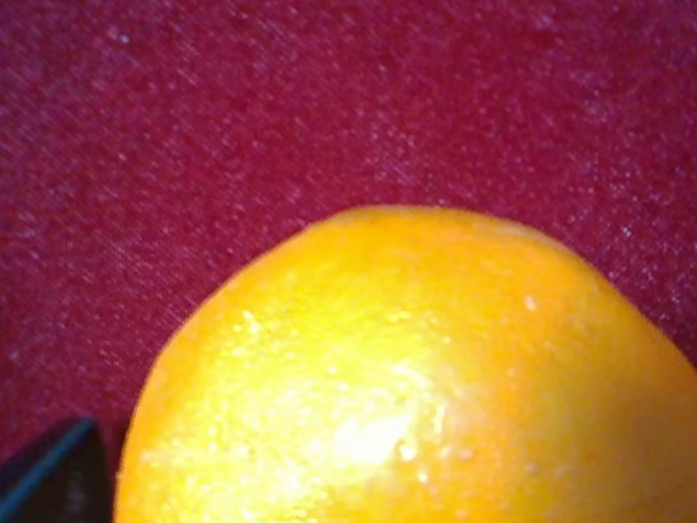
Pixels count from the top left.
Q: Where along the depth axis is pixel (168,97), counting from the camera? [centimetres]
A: About 12.3 centimetres from the camera.
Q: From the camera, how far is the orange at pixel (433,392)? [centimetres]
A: I'd say 7.0 centimetres.
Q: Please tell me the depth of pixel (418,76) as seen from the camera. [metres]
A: Its depth is about 0.119 metres.
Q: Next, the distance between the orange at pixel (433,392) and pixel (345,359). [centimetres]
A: Roughly 0.9 centimetres in a straight line.
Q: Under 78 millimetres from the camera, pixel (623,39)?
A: Nope.
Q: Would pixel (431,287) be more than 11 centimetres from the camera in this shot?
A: Nope.
